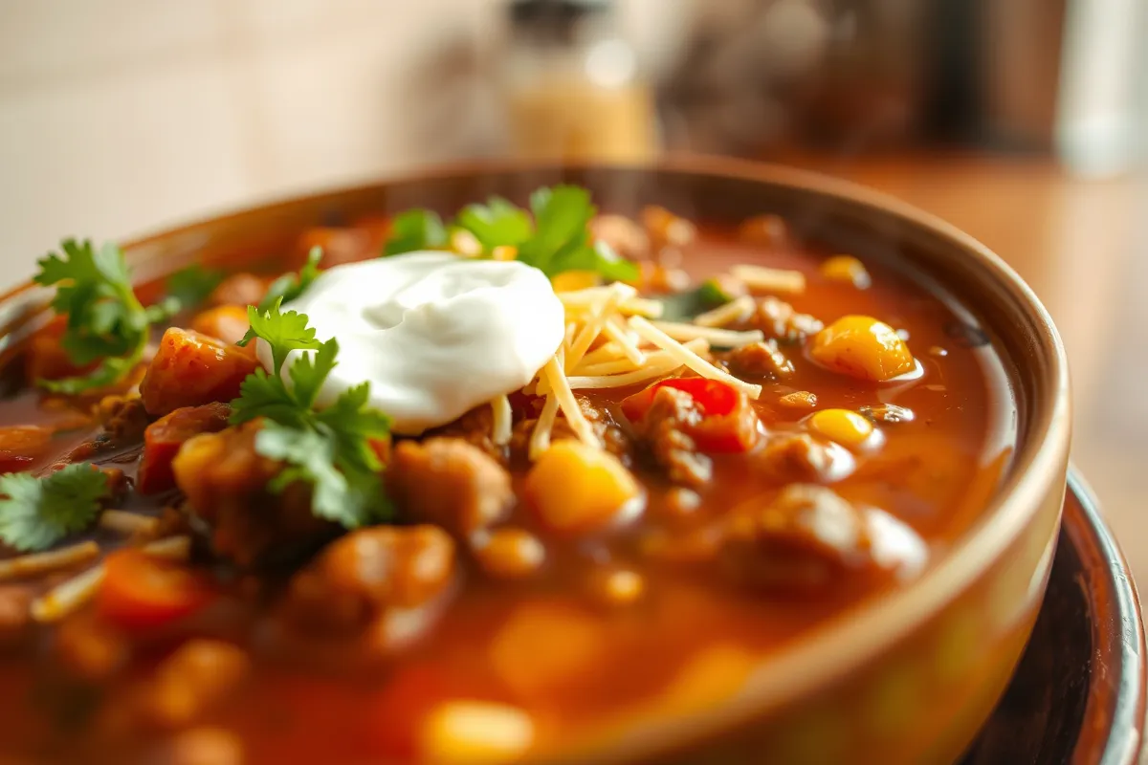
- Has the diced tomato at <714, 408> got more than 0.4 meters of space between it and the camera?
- No.
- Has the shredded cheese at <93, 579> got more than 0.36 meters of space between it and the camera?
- No.
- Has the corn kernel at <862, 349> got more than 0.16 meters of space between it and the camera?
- Yes.
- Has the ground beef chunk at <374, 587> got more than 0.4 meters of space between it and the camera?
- No.
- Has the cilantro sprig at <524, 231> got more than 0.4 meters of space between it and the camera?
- No.
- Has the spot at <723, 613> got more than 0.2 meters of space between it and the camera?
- No.
